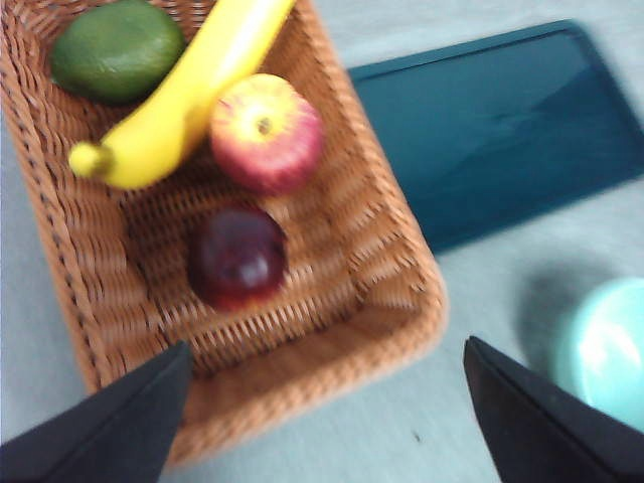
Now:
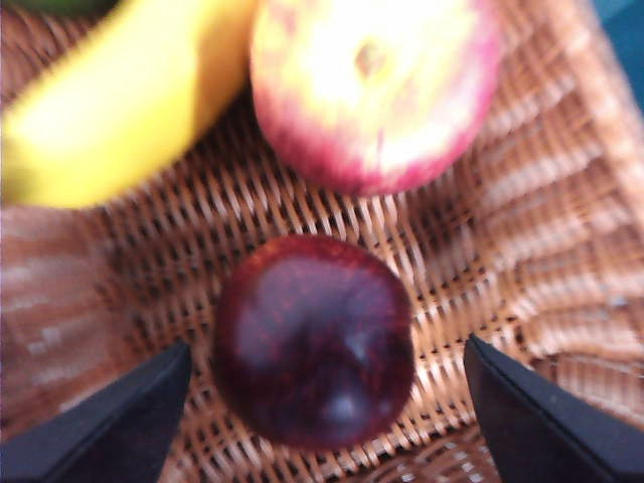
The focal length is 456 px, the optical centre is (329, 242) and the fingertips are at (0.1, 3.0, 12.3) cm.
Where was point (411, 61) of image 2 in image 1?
[280, 128]
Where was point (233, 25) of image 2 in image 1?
[202, 111]
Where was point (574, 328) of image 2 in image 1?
[376, 268]
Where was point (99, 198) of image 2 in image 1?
[134, 185]
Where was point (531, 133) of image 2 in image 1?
[346, 169]
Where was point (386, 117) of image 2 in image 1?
[271, 150]
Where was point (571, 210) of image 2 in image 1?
[365, 205]
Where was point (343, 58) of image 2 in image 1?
[252, 125]
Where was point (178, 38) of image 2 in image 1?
[176, 115]
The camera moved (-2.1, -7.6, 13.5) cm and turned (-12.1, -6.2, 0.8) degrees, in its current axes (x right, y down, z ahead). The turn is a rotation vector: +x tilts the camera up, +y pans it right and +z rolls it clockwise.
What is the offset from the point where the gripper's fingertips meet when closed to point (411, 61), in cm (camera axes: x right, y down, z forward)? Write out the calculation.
In image 1: (280, 128)
Lens distortion: small
Without the rotation = (280, 128) rotated by (12.1, 6.2, -0.8) degrees = (325, 20)
Shift in x = 325 − 411 = -86 px
Pixels from centre = 325 − 329 = -4 px
Depth = (focal length × move right − pixels from centre × move ahead) / shift = (456 × (-2.1) − (-4) × 13.5) / (-86) = (-957.6 − (-54)) / (-86) = -903.6 / (-86) = 10.5 cm
Right of the camera = (x − centre x) × depth / focal length = (411 − 329) × 10.5 / 456 = 1.9 cm
Down from the camera = (y − centre y) × depth / focal length = (61 − 242) × 10.5 / 456 = -4.2 cm
From the fingertips = (right, down, depth) − fingertips = (1.9, -4.2, 10.5) − (0.1, 3.0, 12.3) = (1.8, -7.2, -1.8) cm
If I closed now, would that point be between the fingertips? no
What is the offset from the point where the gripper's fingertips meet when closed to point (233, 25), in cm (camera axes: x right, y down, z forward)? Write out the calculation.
In image 1: (202, 111)
Lens distortion: small
Without the rotation = (202, 111) rotated by (12.1, 6.2, -0.8) degrees = (243, 5)
Shift in y = 5 − 25 = -20 px
Pixels from centre = 5 − 242 = -237 px
Depth = (focal length × move down − pixels from centre × move ahead) / shift = (456 × (-7.6) − (-237) × 13.5) / (-20) = (-3465.6 − (-3199.5)) / (-20) = -266.1 / (-20) = 13.3 cm
Right of the camera = (x − centre x) × depth / focal length = (233 − 329) × 13.3 / 456 = -2.8 cm
Down from the camera = (y − centre y) × depth / focal length = (25 − 242) × 13.3 / 456 = -6.3 cm
From the fingertips = (right, down, depth) − fingertips = (-2.8, -6.3, 13.3) − (0.1, 3.0, 12.3) = (-2.9, -9.3, 1.0) cm
If I closed now, would that point be between the fingertips? no
